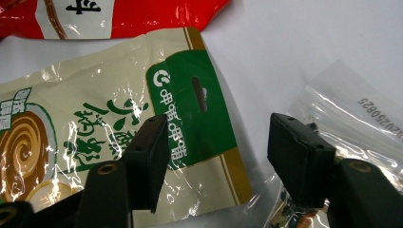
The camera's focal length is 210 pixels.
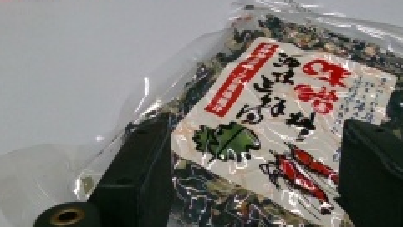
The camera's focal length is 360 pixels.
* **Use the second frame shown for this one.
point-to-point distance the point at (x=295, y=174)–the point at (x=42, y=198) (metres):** 0.13
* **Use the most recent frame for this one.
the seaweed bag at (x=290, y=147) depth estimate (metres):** 0.19
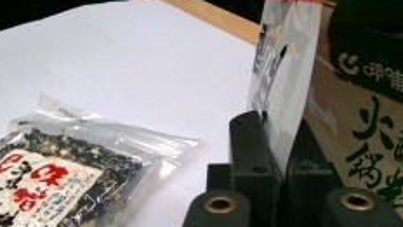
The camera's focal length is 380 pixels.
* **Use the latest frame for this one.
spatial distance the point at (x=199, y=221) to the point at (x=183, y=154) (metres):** 0.27
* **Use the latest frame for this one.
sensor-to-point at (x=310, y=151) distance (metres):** 0.08
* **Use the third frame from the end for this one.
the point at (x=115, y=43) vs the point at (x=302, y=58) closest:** point at (x=302, y=58)
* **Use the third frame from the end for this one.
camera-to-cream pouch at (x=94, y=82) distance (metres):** 0.15
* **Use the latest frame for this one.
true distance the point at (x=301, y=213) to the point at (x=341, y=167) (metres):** 0.14
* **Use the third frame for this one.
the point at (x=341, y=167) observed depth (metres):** 0.20
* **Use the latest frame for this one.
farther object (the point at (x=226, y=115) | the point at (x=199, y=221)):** point at (x=226, y=115)
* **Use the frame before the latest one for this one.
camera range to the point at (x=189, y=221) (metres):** 0.17
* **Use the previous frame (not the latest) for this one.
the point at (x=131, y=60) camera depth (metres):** 0.28
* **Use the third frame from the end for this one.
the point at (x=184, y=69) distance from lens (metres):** 0.13
